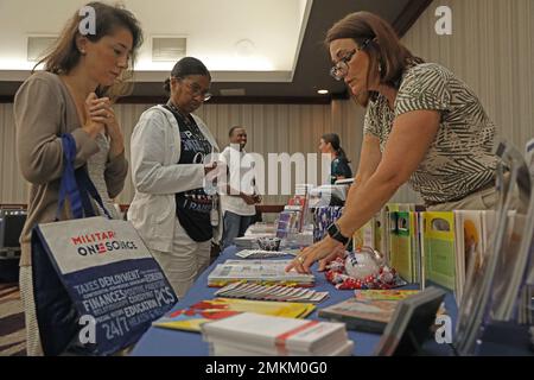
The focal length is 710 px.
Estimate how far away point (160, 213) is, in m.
2.38
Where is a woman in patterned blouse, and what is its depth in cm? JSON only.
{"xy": [405, 131], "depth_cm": 176.5}
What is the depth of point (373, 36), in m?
2.01
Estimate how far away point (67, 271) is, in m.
1.49
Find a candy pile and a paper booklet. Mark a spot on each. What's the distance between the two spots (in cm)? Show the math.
Candy pile: pixel (364, 283), depth: about 178.7 cm
Paper booklet: pixel (227, 311), depth: about 147.5 cm
Difference in the image plane: about 33.1 cm
Depth difference = 178.7 - 147.5 = 31.2 cm
Straight-line distance = sqrt(difference in the image plane^2 + depth difference^2) = sqrt(33.1^2 + 31.2^2) = 45.5 cm
